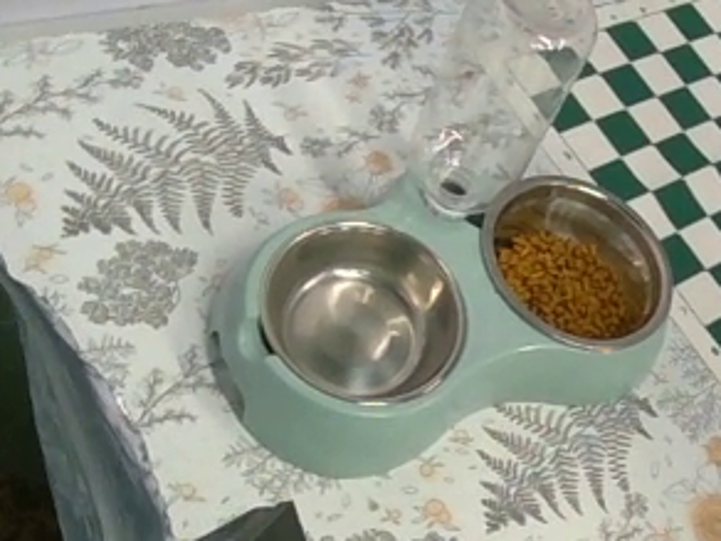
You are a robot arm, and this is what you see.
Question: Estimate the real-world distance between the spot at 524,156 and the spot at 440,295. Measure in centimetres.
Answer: 9.9 centimetres

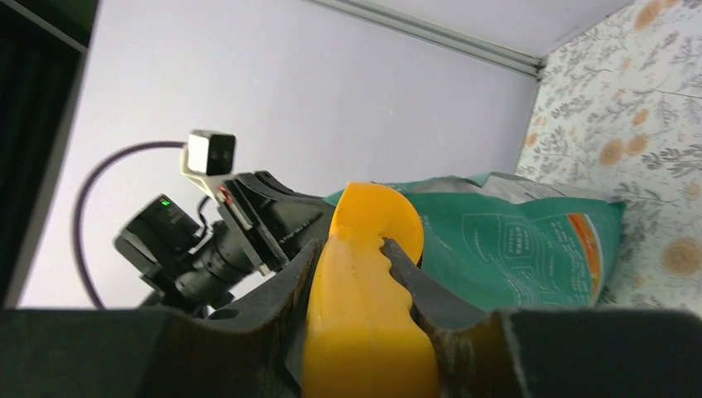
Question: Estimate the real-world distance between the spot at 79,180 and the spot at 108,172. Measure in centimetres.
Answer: 6.2 centimetres

